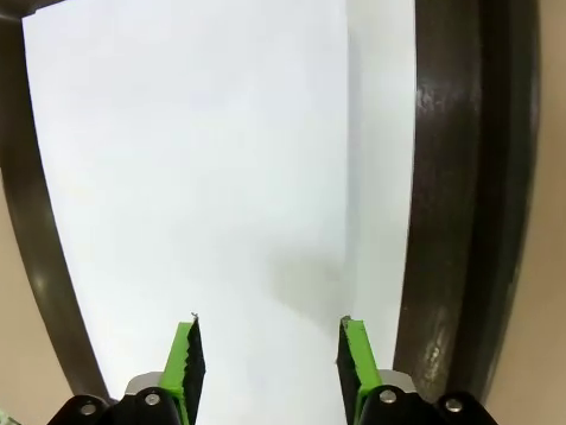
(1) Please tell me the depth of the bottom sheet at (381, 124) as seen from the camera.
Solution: The bottom sheet at (381, 124) sits about 15.8 cm away.
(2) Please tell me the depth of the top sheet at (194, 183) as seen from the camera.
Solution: The top sheet at (194, 183) sits about 20.1 cm away.
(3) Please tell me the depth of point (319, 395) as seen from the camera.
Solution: Point (319, 395) sits about 22.2 cm away.
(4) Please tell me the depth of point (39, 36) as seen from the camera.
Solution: Point (39, 36) sits about 20.4 cm away.
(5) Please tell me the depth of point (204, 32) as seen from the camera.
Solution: Point (204, 32) sits about 17.0 cm away.
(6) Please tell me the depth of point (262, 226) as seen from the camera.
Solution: Point (262, 226) sits about 19.5 cm away.
